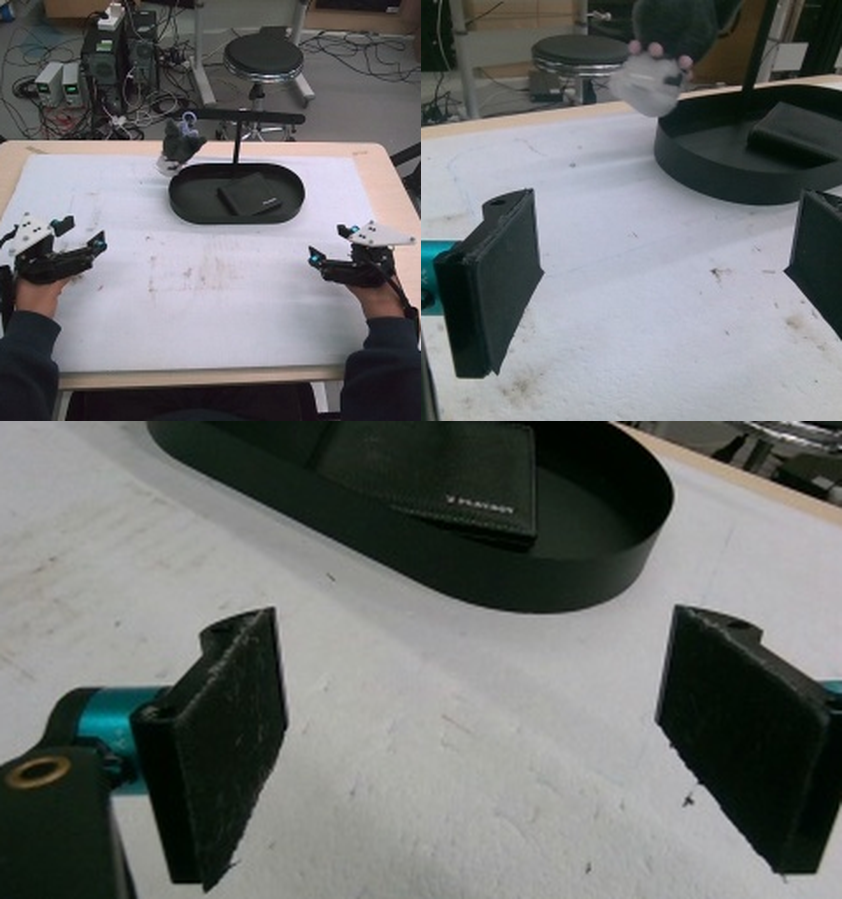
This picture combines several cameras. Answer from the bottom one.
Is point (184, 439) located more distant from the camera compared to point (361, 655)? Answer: Yes.
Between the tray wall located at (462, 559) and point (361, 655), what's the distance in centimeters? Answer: 5.6 cm.
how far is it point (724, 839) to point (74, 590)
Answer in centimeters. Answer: 24.8 cm.
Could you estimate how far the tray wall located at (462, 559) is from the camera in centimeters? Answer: 22.1 cm.
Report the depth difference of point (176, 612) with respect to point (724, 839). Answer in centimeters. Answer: 3.8 cm.
